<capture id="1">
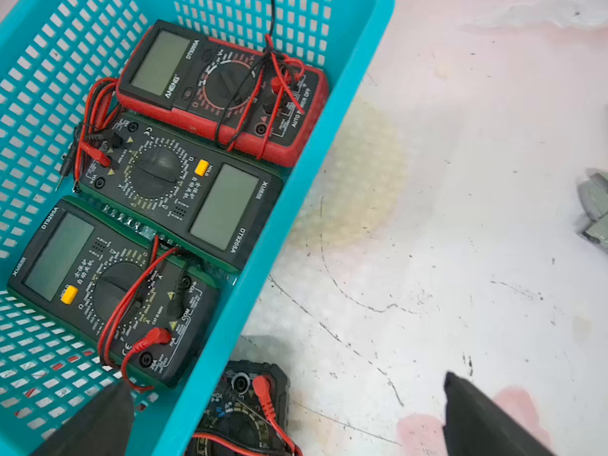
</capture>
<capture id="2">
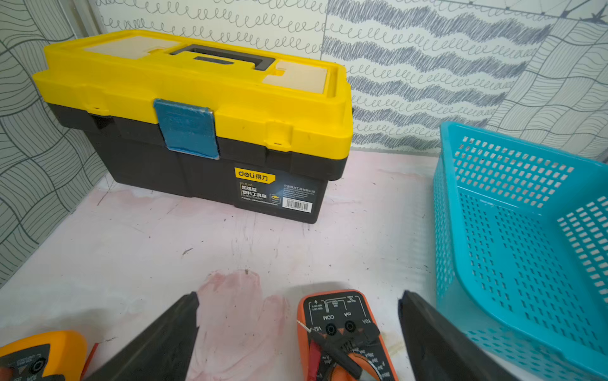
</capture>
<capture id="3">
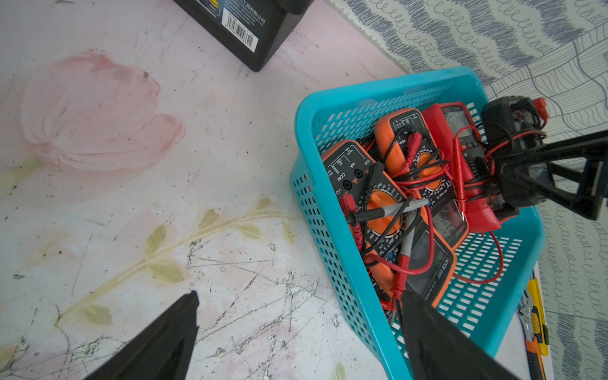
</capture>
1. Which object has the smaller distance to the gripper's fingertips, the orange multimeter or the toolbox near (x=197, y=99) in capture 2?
orange multimeter
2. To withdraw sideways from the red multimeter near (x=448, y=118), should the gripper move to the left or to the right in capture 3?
left
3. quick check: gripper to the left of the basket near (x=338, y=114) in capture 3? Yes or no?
yes
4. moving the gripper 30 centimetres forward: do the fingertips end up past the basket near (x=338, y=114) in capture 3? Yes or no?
yes
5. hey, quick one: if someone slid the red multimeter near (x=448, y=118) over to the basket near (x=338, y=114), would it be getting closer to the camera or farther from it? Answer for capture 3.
closer
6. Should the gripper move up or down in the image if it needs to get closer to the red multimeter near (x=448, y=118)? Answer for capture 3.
up
